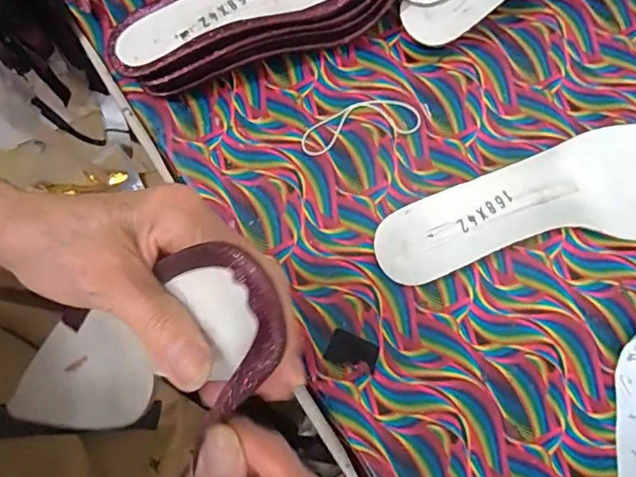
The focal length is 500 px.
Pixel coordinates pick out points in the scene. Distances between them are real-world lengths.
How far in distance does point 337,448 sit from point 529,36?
14.07 inches

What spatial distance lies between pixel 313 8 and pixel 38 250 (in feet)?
0.830

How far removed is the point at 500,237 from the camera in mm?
338

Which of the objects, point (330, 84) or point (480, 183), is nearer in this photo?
point (480, 183)

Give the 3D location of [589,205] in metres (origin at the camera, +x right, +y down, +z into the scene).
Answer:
(0.193, -0.023, 0.353)

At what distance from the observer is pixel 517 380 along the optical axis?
33.4cm

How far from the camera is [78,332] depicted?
1.016ft

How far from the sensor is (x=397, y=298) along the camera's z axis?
344 mm

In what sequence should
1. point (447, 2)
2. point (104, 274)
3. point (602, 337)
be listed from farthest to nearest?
point (447, 2) > point (602, 337) > point (104, 274)

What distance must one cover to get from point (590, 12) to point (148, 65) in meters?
0.348

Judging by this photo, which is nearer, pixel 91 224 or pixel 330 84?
pixel 91 224

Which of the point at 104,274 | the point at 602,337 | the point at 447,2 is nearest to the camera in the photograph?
the point at 104,274

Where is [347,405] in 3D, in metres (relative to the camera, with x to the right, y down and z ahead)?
(0.019, 0.110, 0.328)

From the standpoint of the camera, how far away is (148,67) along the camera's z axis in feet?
1.148

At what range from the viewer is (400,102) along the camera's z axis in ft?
1.243

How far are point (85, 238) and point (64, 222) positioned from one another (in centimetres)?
1.2

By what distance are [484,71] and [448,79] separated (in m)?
0.029

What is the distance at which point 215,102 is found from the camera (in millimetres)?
379

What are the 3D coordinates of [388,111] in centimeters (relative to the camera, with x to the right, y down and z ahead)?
(5.4, -9.6, 37.6)

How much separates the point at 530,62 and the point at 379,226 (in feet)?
0.598

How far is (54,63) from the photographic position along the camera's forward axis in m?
0.533

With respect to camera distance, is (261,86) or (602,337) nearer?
(602,337)

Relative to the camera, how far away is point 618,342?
13.23 inches
